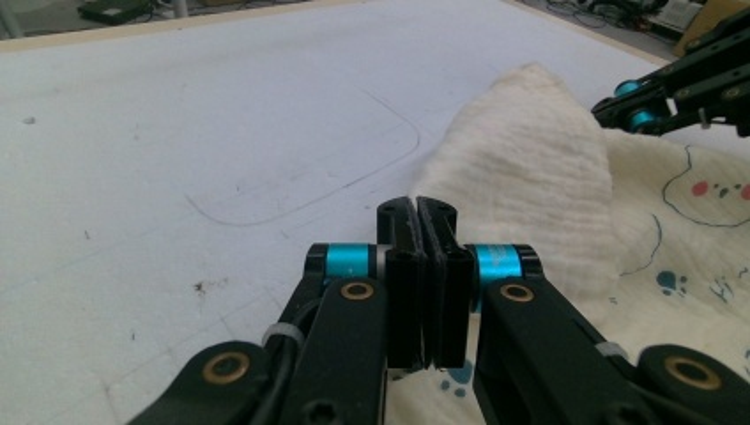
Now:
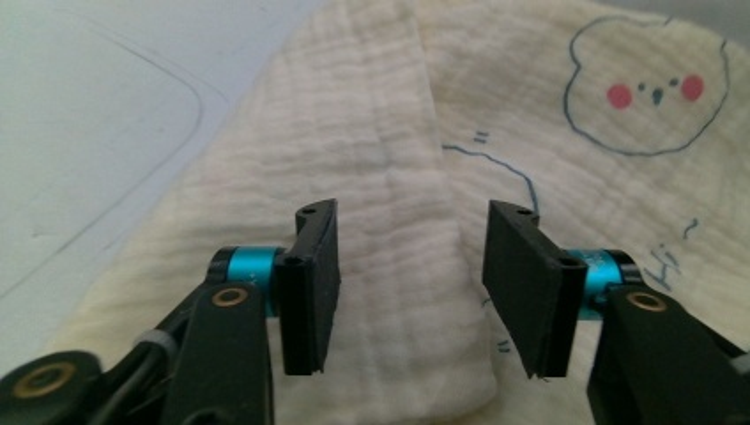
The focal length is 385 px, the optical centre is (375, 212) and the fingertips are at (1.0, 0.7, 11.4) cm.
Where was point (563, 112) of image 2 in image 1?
[662, 190]
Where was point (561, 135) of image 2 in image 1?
[657, 201]
